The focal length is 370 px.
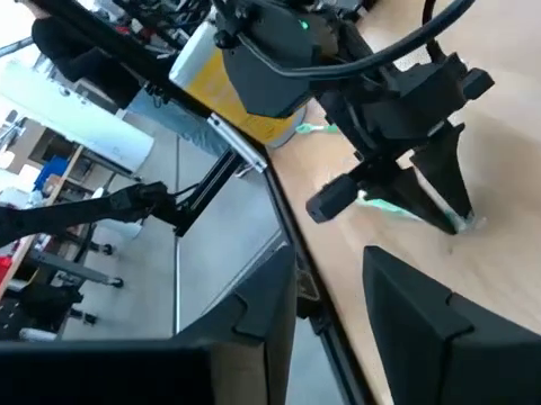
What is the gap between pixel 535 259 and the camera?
242mm

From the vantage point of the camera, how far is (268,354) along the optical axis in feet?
0.202

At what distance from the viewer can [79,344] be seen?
0.036 m

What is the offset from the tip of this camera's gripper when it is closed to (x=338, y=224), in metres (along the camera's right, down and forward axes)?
(0.063, 0.009, 0.326)

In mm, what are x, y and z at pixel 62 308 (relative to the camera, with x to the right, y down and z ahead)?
(-2097, 1080, 3862)

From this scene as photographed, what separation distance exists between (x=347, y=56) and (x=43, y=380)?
28.4cm

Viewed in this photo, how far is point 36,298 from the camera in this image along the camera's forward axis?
147.90 inches

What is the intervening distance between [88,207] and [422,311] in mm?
724

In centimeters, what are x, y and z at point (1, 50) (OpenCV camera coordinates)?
(-328.1, -187.4, 470.2)

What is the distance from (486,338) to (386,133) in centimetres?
23.2

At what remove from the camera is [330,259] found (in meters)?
0.416

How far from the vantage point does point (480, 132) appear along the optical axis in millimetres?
328

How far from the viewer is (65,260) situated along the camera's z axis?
4108 millimetres

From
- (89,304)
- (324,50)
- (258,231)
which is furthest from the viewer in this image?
(89,304)

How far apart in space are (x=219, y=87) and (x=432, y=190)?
1.263 ft

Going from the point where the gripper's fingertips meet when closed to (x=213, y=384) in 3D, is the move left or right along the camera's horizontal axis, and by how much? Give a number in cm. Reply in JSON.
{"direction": "left", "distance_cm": 2.4}

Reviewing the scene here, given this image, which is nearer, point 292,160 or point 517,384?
point 517,384

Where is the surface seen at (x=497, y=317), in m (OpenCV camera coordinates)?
(0.040, 0.020, 0.062)

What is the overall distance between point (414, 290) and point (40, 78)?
6.080 m

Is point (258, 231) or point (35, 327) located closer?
point (258, 231)

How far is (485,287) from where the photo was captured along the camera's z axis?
26.1 cm

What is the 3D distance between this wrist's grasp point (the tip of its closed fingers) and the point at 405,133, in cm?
17.6

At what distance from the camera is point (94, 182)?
18.412ft

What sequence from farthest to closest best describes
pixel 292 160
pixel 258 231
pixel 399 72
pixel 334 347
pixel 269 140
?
pixel 258 231 > pixel 269 140 > pixel 292 160 > pixel 334 347 > pixel 399 72

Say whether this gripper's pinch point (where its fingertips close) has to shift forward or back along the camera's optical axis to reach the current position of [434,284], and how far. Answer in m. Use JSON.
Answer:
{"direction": "back", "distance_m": 0.033}

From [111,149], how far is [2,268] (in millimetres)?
2433

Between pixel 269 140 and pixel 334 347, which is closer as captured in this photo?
pixel 334 347
